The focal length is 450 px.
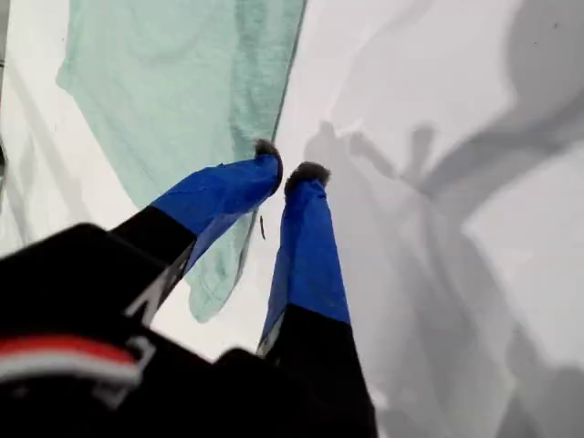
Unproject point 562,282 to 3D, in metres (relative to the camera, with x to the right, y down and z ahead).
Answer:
(0.084, 0.019, 0.138)

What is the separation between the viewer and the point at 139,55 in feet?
0.966

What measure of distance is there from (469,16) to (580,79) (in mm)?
39

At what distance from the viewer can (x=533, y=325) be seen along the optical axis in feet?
0.482

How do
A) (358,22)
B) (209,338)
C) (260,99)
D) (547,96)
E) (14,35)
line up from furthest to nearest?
(14,35) > (209,338) > (260,99) > (358,22) > (547,96)

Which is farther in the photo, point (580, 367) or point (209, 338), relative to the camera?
point (209, 338)

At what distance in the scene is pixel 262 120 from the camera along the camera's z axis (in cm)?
21.7

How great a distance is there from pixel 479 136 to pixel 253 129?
11.1 centimetres

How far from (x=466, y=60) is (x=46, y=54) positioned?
441 mm

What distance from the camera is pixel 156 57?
0.277 meters

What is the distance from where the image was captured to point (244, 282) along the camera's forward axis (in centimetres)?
24.6

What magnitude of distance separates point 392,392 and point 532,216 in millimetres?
95

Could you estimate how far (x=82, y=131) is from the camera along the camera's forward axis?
1.338 feet

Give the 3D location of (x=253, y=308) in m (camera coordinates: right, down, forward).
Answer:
(-0.020, 0.049, 0.243)

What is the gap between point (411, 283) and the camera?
0.576 ft

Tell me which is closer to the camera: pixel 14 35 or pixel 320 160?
pixel 320 160

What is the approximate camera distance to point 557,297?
14.0 cm

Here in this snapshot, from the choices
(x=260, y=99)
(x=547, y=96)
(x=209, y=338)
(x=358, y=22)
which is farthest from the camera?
(x=209, y=338)

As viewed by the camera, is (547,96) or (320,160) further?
(320,160)

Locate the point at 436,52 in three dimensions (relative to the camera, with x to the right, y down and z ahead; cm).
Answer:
(5.0, -5.7, 15.3)

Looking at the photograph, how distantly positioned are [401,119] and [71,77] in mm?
333

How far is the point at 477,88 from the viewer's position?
14.5 centimetres

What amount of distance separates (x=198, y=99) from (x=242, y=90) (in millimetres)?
40
